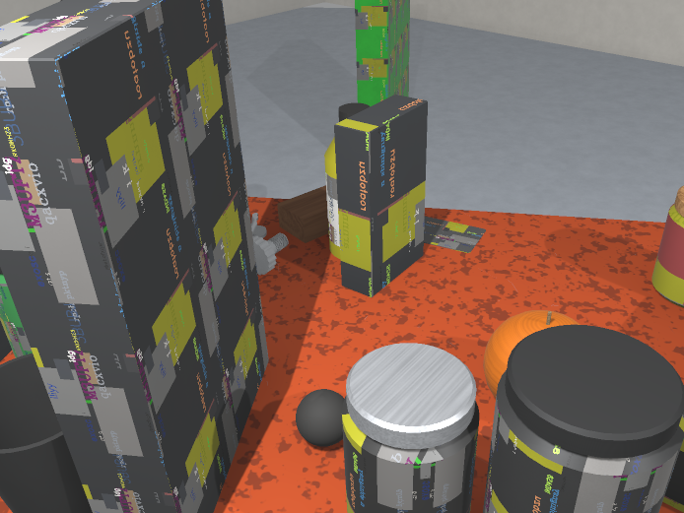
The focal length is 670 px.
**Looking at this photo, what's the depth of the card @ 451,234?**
0.720 meters.

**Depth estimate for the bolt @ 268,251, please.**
0.651 meters.

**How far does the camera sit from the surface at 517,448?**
0.313 meters.

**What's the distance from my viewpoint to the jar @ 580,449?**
0.292 meters.

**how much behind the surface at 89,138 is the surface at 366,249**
0.341 meters.

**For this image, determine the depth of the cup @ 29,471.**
0.366 meters.

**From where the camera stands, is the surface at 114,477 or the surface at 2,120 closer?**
The surface at 2,120.

